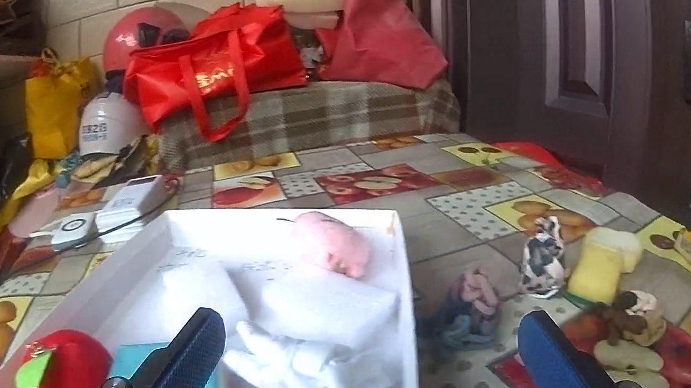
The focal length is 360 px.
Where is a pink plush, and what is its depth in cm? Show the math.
Position in the image: (332, 244)
Opposite edges: (294, 227), (367, 260)
Span in the image = √((367 − 294)² + (260 − 227)²) = 80 px
True span ≈ 6.6 cm
Distance = focal length × true span ÷ span in the image = 360 × 6.6 ÷ 80 = 29.7 cm
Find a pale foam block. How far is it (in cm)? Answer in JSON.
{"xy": [318, 304], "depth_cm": 23.0}
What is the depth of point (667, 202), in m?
0.459
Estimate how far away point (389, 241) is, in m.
0.327
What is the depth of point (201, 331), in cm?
9.1
